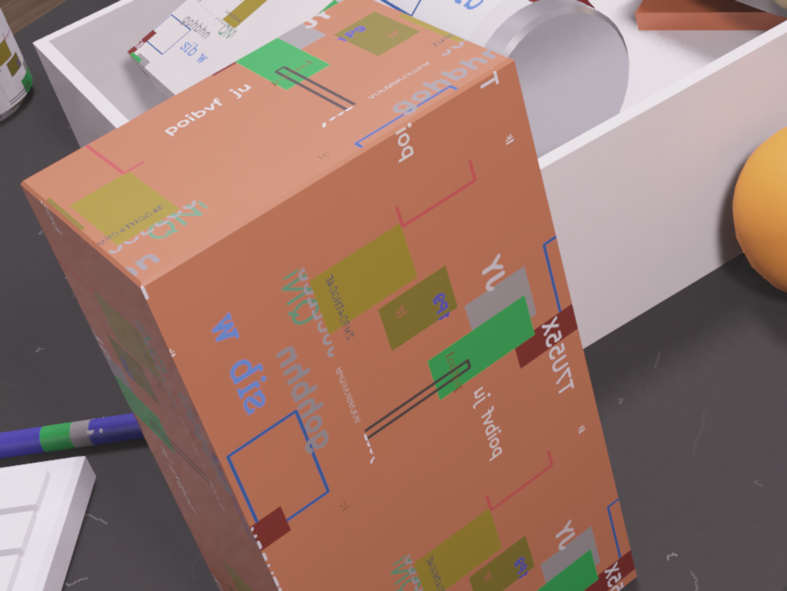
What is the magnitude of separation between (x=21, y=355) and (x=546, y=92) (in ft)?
0.757

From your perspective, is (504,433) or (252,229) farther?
(504,433)

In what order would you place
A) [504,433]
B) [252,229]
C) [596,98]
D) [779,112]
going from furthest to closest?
[596,98] → [779,112] → [504,433] → [252,229]

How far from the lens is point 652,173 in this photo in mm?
491

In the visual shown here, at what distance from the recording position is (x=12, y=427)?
55.9 centimetres

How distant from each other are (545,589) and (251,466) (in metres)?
0.114

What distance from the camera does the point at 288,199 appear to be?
1.004 ft

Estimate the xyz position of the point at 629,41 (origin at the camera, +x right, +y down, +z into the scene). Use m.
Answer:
(0.104, -0.112, 0.658)

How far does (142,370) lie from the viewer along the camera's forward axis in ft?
1.116

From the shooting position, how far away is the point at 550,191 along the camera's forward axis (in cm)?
47.3

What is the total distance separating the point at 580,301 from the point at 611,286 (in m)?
0.013

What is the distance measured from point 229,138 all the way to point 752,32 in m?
0.369

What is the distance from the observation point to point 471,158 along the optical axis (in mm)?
330

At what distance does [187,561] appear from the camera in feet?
1.575

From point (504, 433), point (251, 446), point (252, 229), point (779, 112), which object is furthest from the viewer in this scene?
point (779, 112)

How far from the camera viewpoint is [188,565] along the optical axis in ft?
1.569

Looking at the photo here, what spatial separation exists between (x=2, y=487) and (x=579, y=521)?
0.688 ft

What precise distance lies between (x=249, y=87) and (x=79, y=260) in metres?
0.056

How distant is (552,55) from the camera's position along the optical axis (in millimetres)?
559

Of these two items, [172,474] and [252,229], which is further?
[172,474]

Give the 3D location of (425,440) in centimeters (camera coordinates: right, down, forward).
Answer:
(0.8, 3.4, 35.6)

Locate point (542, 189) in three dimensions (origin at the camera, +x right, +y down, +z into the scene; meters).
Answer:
(0.034, -0.025, 0.346)

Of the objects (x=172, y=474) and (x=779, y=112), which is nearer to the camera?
(x=172, y=474)
